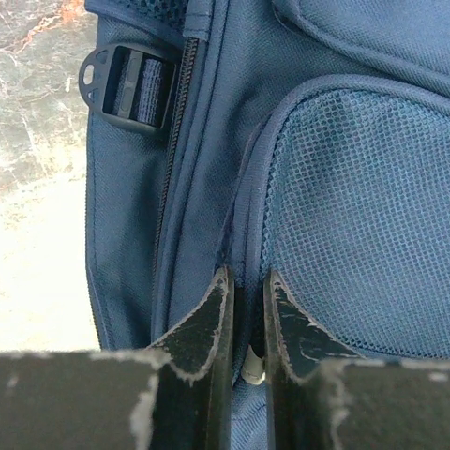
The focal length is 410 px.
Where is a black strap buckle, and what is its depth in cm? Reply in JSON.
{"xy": [127, 70], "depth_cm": 16.8}
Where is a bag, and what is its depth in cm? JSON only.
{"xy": [328, 136], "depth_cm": 13.7}
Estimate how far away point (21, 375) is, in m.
0.033
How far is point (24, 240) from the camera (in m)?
0.216
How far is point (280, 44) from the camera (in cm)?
14.9
